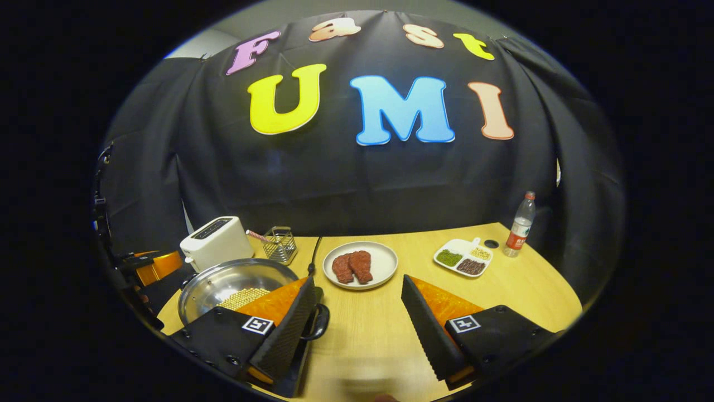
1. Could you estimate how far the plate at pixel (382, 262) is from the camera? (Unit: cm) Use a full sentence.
From the lens, the plate at pixel (382, 262) is about 48.8 centimetres away.
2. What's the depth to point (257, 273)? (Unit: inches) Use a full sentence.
The z-distance from the camera to point (257, 273) is 12.6 inches.
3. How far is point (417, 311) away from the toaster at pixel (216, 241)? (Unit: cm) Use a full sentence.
The estimated distance from the toaster at pixel (216, 241) to point (417, 311) is 48.8 centimetres.
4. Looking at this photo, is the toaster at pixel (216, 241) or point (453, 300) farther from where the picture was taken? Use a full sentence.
Between point (453, 300) and the toaster at pixel (216, 241), the one that lies farther from the camera is the toaster at pixel (216, 241).
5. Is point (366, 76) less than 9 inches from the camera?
no
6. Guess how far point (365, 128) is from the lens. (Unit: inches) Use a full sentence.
The estimated depth of point (365, 128) from the camera is 22.4 inches.
